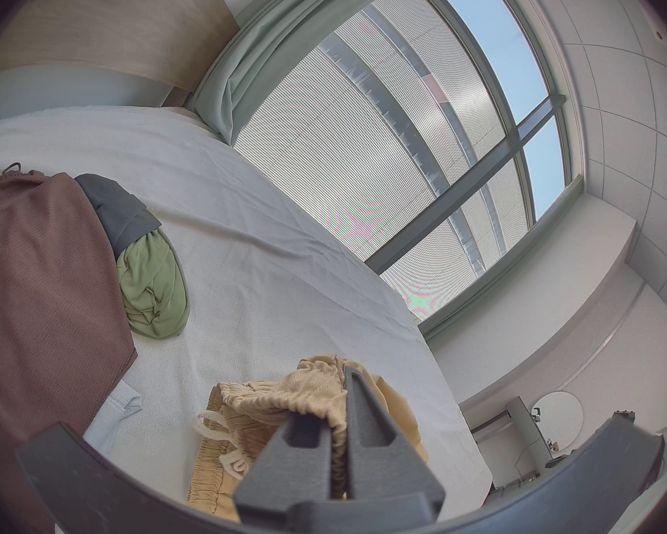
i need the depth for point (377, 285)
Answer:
Approximately 1238 millimetres.
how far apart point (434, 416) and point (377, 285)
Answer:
Approximately 793 millimetres.
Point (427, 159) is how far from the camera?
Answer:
Approximately 1200 millimetres.
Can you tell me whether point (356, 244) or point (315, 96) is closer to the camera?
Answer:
Point (315, 96).
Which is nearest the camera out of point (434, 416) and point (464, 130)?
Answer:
Point (434, 416).
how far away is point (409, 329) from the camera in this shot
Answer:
Approximately 1135 millimetres.
